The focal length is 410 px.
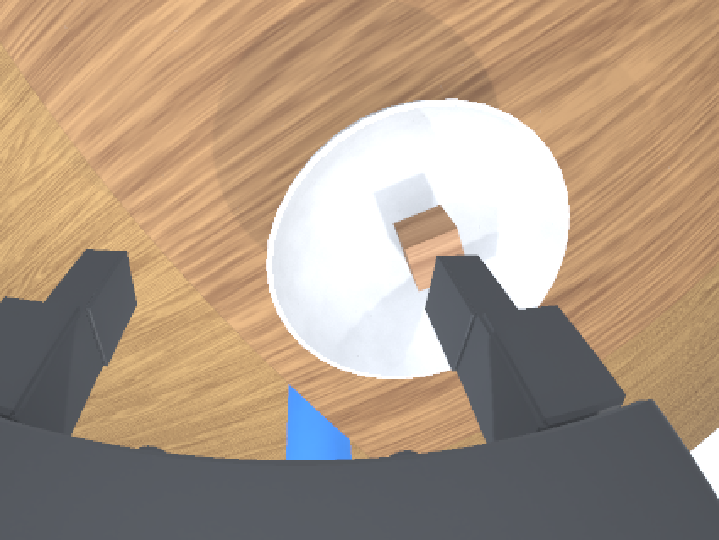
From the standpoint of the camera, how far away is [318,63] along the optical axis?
227 millimetres

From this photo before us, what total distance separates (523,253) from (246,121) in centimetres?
20.8

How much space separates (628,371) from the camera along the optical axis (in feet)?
5.738

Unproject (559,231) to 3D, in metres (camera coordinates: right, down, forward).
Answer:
(0.128, -0.019, 0.240)

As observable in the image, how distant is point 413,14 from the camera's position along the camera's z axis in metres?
0.218

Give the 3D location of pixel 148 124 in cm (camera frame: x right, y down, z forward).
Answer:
(-13.7, -9.3, 23.0)

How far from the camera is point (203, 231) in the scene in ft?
0.911

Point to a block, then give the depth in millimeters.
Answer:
(427, 242), 258 millimeters

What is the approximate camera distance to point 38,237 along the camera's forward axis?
969 mm

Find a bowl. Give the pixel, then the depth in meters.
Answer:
(395,180), 0.273 meters

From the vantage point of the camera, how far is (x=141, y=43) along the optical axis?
0.200 meters

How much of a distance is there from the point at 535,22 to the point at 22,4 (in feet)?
1.178

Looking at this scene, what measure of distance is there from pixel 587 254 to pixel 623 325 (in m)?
0.143

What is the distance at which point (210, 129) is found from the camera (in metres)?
0.239

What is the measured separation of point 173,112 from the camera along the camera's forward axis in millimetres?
229
